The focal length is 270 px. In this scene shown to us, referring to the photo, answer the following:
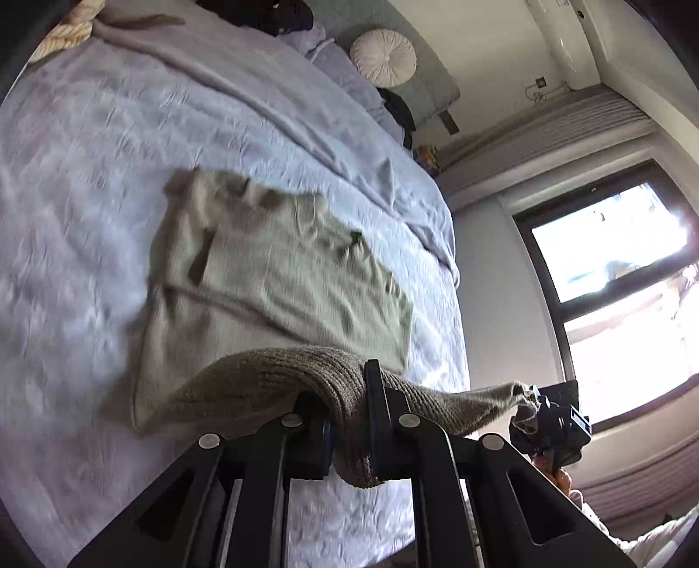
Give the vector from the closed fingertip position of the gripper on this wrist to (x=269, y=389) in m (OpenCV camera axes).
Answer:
(-0.035, 0.005, -0.021)

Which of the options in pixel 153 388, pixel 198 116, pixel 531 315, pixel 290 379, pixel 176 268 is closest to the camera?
pixel 290 379

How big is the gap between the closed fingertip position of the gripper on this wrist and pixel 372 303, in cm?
32.3

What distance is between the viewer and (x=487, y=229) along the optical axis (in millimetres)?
1387

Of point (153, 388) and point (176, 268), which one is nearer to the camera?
point (153, 388)

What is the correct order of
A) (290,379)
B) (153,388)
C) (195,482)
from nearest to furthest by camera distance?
(195,482) < (290,379) < (153,388)

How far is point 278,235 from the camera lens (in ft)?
1.073

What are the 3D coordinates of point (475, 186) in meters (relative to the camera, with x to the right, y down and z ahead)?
(0.751, -0.670, 1.391)

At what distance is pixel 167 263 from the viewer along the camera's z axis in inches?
8.81

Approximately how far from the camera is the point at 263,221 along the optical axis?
0.315m

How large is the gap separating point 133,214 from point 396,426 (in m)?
0.300

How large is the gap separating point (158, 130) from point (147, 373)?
11.78 inches

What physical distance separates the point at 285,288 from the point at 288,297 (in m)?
0.012

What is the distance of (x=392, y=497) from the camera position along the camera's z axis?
337 mm

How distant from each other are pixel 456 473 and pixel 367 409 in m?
0.043

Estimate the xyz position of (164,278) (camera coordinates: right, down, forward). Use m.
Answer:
(-0.184, -0.019, 0.218)

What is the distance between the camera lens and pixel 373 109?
1.044 metres

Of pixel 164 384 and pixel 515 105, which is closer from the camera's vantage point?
pixel 164 384

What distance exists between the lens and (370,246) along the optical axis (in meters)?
0.515

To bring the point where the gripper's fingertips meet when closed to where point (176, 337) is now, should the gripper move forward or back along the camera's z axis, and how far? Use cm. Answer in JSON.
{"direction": "forward", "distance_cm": 7.4}

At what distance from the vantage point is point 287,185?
38.7 cm

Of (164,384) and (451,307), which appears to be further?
(451,307)

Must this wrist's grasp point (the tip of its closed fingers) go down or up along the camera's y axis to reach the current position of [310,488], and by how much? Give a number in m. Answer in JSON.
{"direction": "down", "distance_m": 0.180}

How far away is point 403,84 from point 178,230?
4.999 feet

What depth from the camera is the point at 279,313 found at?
0.992 feet

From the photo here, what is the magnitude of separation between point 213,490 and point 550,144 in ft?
6.168

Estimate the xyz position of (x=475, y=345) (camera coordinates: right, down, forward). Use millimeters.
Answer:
(623, 240, 1236)
